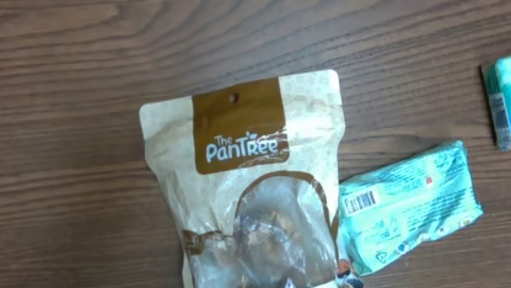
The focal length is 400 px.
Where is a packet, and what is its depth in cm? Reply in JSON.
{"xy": [408, 202], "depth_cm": 32.0}
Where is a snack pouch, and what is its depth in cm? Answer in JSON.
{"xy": [241, 140], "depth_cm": 29.0}
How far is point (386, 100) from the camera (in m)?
0.336
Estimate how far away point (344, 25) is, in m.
0.328
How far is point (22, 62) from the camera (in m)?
0.303
